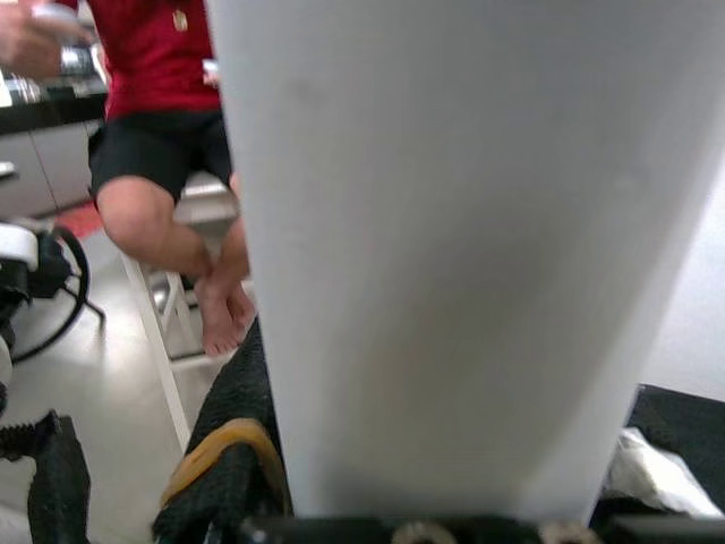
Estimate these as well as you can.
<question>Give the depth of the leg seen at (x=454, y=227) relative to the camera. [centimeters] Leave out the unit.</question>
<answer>5.2</answer>
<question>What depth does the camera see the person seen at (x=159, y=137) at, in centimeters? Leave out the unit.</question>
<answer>95.2</answer>
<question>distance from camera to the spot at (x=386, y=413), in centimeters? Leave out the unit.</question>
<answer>6.4</answer>
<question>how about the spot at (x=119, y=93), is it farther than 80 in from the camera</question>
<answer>no</answer>
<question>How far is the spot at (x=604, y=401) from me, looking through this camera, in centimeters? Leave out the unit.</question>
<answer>6.2</answer>
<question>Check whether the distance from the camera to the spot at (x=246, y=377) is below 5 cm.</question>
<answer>no</answer>
